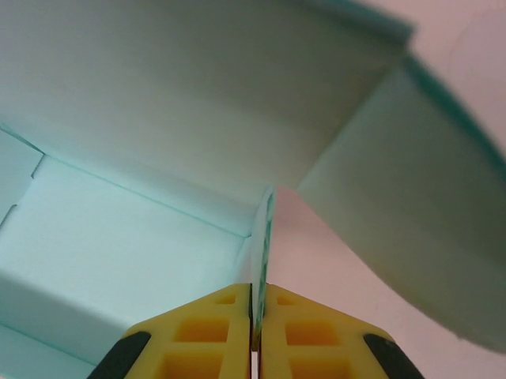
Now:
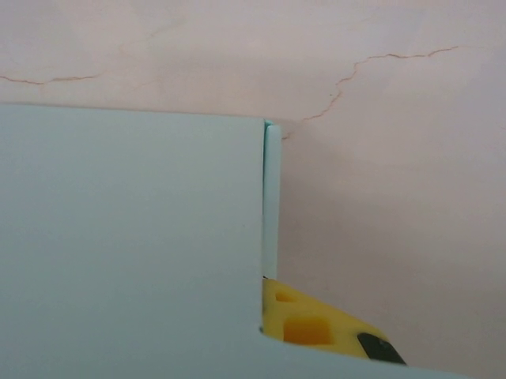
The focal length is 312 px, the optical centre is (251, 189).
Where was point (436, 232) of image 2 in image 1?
[315, 224]
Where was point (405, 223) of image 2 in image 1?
[295, 216]
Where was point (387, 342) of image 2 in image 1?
on the gripper
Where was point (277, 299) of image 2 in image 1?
on the gripper
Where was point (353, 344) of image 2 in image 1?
on the gripper
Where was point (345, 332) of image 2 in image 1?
on the gripper
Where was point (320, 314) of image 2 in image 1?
on the gripper
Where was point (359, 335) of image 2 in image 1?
on the gripper
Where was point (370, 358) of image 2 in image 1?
on the gripper
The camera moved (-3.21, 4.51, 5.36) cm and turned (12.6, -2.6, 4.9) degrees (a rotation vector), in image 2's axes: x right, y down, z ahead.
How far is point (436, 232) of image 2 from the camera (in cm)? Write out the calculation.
In image 1: (315, 224)
Lens distortion: small
Without the rotation = (315, 224) rotated by (-12.6, 2.6, -4.9) degrees = (339, 290)
Shift in x = 339 − 436 = -97 px
Pixels from centre = 339 − 251 = 88 px
Depth = (focal length × move right − pixels from centre × move ahead) / shift = (312 × (-3.21) − 88 × 5.36) / (-97) = (-1001.52 − 471.68) / (-97) = -1473.2 / (-97) = 15.2 cm
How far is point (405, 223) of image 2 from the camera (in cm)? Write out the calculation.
In image 1: (295, 216)
Lens distortion: small
Without the rotation = (295, 216) rotated by (-12.6, 2.6, -4.9) degrees = (317, 283)
Shift in x = 317 − 405 = -88 px
Pixels from centre = 317 − 251 = 66 px
Depth = (focal length × move right − pixels from centre × move ahead) / shift = (312 × (-3.21) − 66 × 5.36) / (-88) = (-1001.52 − 353.76) / (-88) = -1355.28 / (-88) = 15.4 cm
